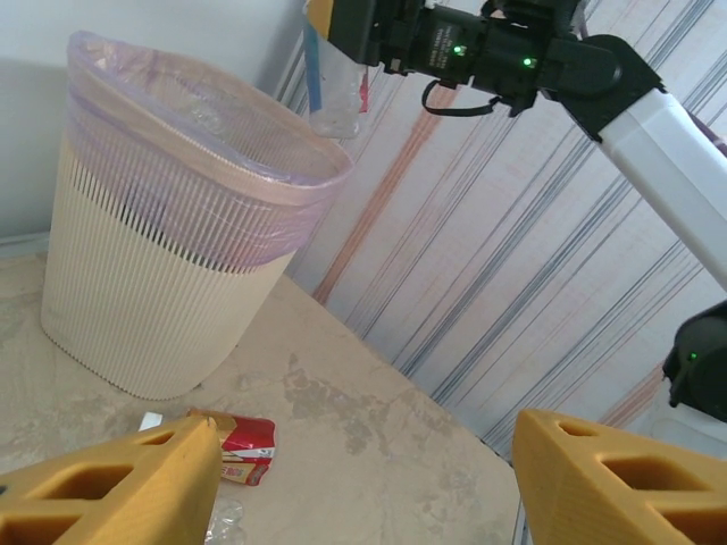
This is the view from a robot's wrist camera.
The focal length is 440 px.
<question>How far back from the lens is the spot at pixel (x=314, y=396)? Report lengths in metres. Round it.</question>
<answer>Somewhere near 0.62 metres.</answer>
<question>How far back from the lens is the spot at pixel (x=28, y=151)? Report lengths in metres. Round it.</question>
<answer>Somewhere near 0.58 metres.</answer>
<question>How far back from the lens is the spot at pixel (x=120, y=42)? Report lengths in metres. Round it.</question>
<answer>Somewhere near 0.42 metres.</answer>
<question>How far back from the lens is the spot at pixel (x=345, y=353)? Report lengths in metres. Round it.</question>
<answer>Somewhere near 0.73 metres.</answer>
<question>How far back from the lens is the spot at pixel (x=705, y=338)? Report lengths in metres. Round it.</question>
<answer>Somewhere near 0.34 metres.</answer>
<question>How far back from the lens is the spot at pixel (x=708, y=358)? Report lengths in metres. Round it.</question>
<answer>Somewhere near 0.33 metres.</answer>
